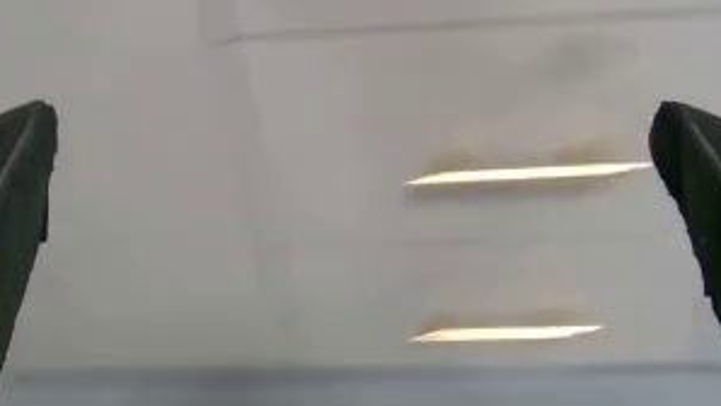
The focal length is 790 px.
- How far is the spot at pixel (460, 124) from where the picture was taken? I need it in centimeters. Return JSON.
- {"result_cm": 57.7}
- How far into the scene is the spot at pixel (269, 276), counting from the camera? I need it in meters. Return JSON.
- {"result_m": 0.713}
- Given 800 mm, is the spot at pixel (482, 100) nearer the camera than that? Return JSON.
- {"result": true}
